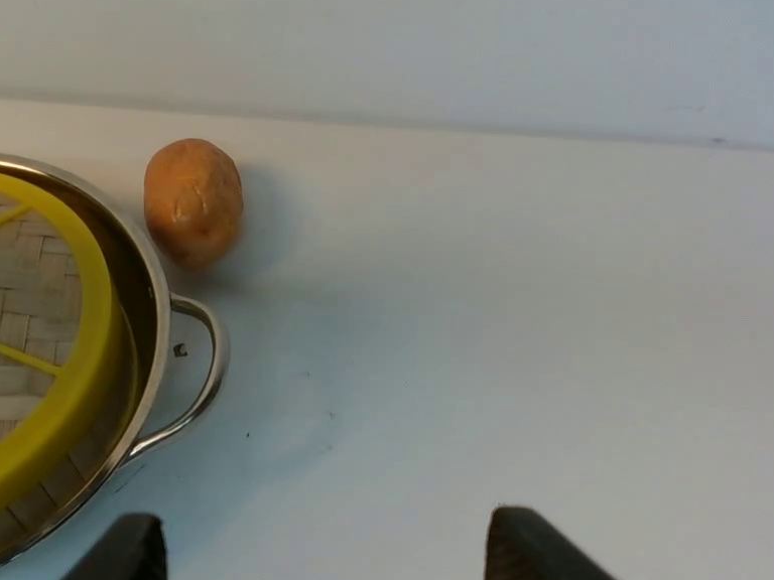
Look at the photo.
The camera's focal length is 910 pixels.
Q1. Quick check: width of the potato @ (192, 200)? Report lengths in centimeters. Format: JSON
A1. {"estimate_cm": 6.0}

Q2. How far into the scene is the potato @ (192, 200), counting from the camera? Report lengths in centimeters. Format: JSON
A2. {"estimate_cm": 54.1}

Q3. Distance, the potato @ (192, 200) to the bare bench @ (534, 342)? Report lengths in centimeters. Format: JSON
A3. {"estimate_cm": 22.0}

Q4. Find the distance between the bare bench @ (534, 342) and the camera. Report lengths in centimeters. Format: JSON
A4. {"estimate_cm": 54.6}

